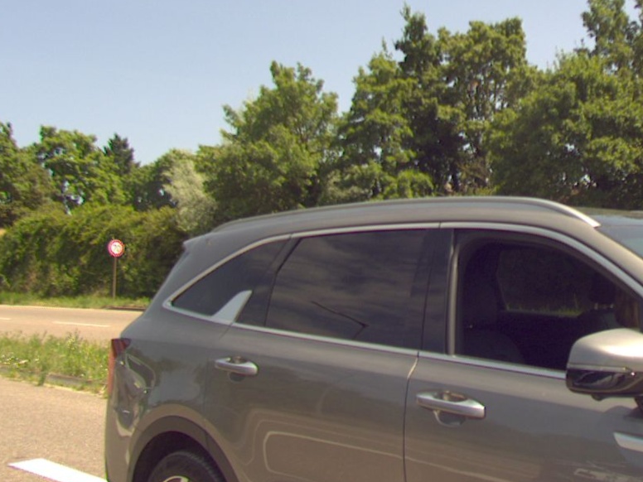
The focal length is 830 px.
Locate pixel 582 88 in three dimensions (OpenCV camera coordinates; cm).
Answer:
(726, -415, 2228)

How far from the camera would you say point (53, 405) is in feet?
31.8

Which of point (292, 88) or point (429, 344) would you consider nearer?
point (429, 344)

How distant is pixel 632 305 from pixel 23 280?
4626 cm

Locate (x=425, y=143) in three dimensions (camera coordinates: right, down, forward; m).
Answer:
(3.80, -3.38, 29.50)

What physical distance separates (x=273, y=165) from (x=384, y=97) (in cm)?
453

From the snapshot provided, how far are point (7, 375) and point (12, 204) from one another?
65610 mm

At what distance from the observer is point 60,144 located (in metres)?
84.9

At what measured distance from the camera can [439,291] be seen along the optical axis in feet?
8.42

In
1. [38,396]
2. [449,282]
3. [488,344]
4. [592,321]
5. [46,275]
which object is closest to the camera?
[449,282]

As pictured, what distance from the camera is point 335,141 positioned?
103 ft

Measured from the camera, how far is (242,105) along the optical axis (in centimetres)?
3525

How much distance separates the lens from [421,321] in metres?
3.86

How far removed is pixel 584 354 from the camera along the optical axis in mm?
3829

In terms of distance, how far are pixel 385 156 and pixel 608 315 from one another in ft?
87.4

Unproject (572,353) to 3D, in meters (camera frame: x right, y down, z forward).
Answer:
(1.23, 0.54, 3.92)

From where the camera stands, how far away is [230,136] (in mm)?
32123

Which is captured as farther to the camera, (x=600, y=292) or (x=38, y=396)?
(x=38, y=396)

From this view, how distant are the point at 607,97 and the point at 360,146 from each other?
9.60 metres

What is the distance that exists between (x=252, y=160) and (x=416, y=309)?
2855cm

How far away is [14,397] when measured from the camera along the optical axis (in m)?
10.6

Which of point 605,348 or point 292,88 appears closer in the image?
point 605,348

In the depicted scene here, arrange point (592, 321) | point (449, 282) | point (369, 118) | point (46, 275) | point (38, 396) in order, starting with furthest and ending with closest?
point (46, 275) > point (369, 118) > point (38, 396) > point (592, 321) > point (449, 282)
